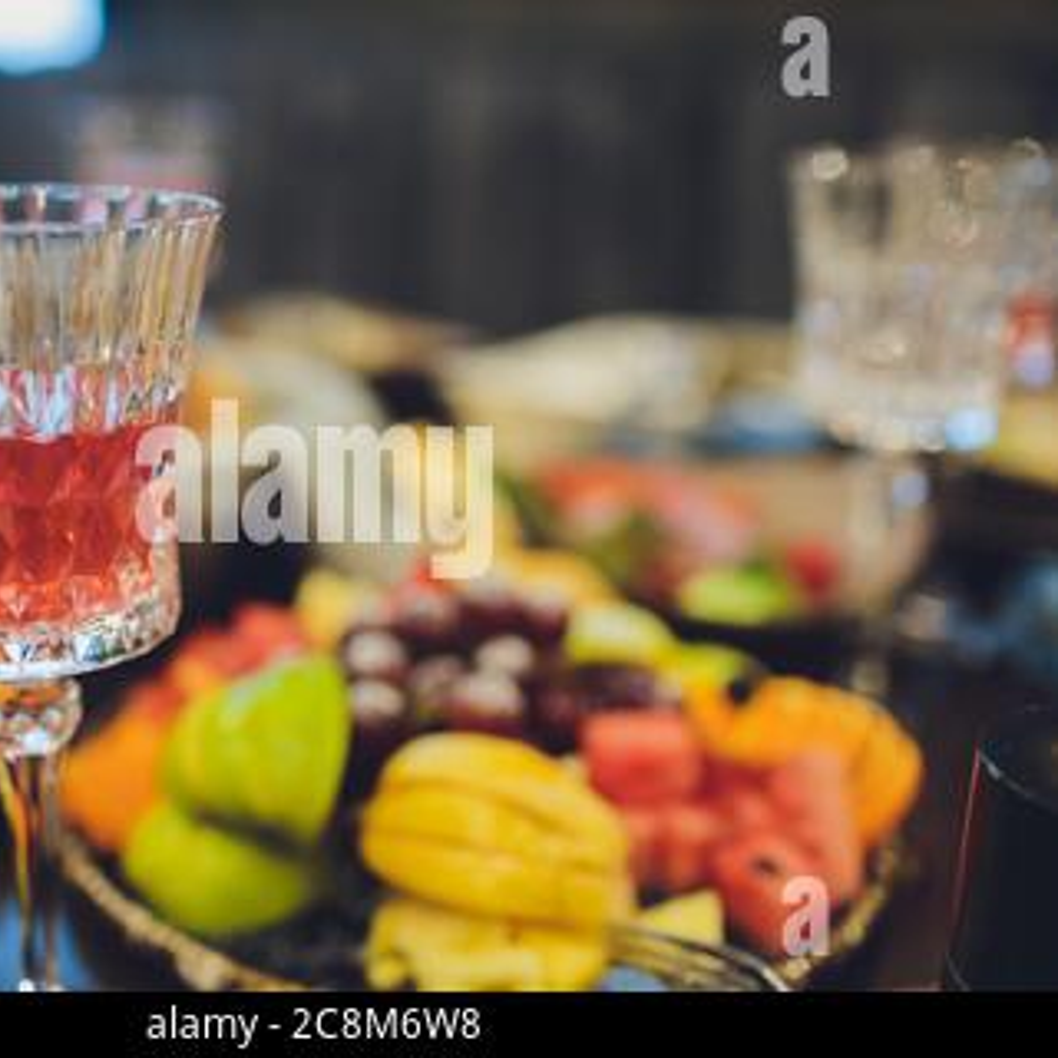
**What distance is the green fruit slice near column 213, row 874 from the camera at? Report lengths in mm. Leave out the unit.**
613

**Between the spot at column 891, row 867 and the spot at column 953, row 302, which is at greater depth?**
spot at column 953, row 302

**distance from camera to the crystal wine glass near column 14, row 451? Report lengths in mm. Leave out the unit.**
558

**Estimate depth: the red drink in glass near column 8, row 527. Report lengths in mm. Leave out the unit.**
561

